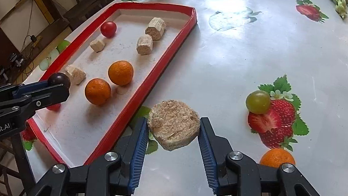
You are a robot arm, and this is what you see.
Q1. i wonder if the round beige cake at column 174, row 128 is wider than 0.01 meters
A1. yes

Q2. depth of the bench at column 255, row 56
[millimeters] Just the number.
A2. 230

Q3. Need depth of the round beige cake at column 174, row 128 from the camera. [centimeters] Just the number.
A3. 10.9

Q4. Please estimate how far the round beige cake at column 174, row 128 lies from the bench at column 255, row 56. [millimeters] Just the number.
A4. 177

